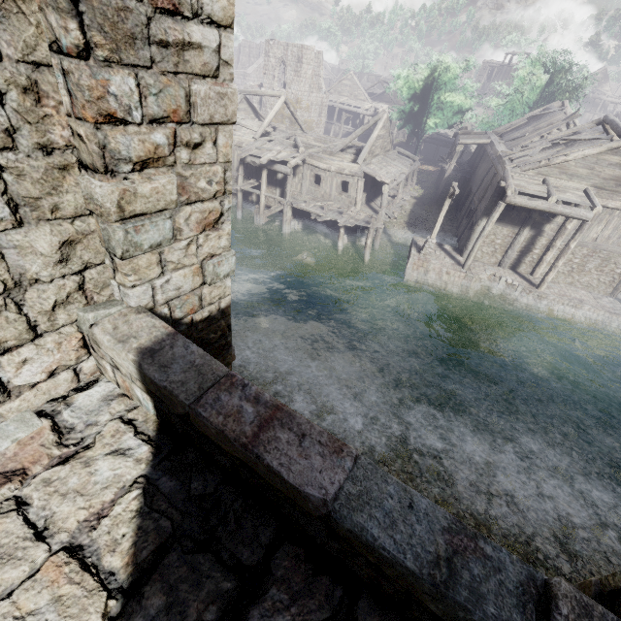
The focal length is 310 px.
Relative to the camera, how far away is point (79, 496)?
239cm

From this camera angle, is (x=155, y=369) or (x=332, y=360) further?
(x=332, y=360)

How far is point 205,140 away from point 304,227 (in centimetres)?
2411

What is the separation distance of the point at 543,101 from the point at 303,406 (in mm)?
39610

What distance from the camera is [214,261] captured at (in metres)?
3.55

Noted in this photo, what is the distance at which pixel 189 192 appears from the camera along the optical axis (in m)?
2.88

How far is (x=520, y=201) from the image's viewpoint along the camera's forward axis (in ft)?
57.4

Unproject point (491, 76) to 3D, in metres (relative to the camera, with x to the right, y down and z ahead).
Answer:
(44.08, -57.07, 75.62)

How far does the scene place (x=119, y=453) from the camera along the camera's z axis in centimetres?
268

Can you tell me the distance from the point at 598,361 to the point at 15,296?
2283 centimetres

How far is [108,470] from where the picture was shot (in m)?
2.57

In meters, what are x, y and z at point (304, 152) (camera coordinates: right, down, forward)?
(-0.49, -12.13, 23.89)

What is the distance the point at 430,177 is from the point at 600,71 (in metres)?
46.9

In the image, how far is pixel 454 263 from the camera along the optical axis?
69.1ft

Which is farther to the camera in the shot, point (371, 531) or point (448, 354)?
point (448, 354)

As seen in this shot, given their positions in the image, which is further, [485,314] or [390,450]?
[485,314]

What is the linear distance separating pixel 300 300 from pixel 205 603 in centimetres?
1627

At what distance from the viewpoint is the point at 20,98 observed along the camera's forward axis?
189 cm

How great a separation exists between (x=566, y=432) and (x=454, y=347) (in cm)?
548

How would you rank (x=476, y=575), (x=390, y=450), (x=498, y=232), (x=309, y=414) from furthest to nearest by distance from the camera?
(x=498, y=232) → (x=309, y=414) → (x=390, y=450) → (x=476, y=575)

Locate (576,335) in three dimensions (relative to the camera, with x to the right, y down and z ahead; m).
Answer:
(15.44, 1.43, 18.00)

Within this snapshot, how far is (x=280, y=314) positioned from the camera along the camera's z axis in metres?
16.6

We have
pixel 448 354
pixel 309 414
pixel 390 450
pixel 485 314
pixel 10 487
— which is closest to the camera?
pixel 10 487
